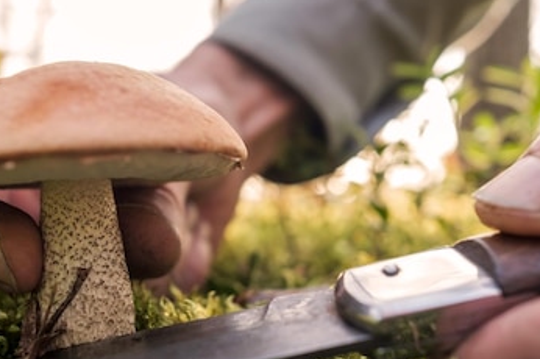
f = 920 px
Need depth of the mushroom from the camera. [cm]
18.0 cm.
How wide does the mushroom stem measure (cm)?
1.9 cm.
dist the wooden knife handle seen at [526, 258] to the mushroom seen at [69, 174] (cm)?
9.0 cm.
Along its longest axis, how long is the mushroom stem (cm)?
3.7 cm.
